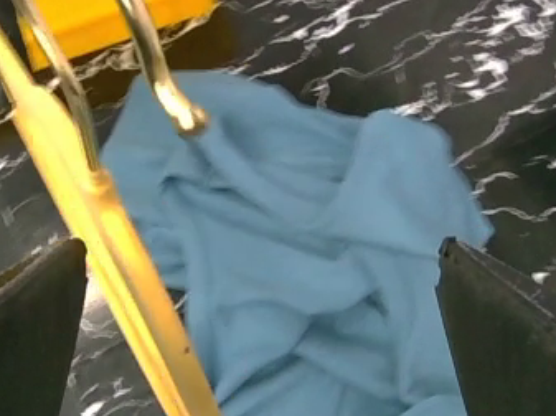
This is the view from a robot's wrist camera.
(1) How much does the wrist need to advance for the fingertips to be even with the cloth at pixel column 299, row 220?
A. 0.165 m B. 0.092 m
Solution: A
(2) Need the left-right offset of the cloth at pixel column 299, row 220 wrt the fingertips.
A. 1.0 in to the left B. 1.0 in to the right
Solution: B
